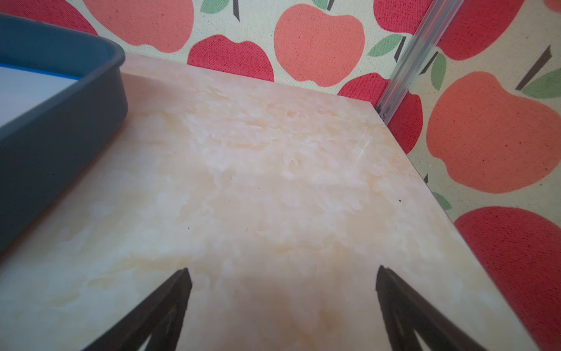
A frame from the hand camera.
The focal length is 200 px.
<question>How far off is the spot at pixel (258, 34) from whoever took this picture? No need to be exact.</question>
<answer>about 15 in</answer>
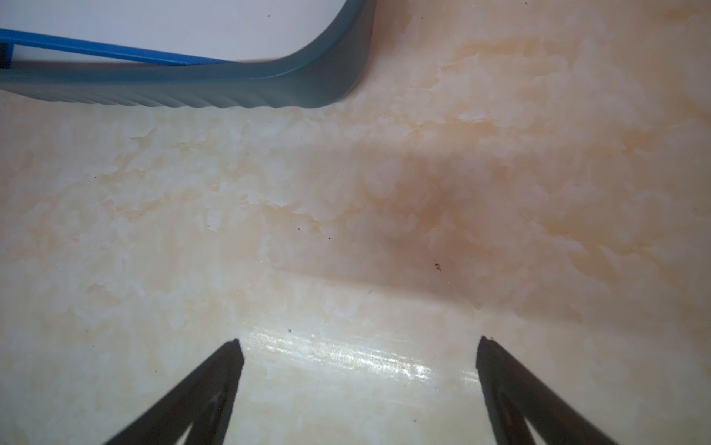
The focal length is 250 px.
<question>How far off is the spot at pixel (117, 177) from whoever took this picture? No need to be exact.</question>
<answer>about 9 in</answer>
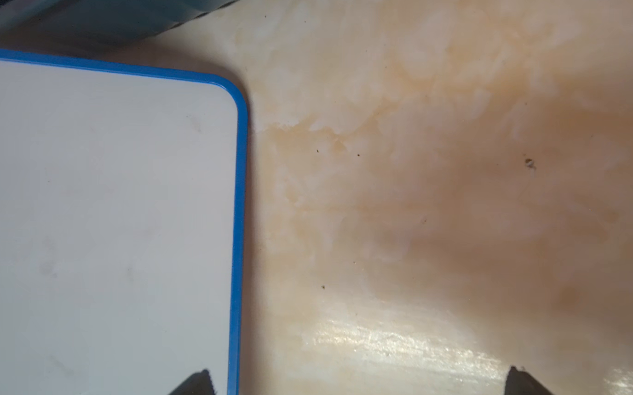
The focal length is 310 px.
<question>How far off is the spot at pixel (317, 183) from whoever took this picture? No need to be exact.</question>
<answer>about 7 in</answer>
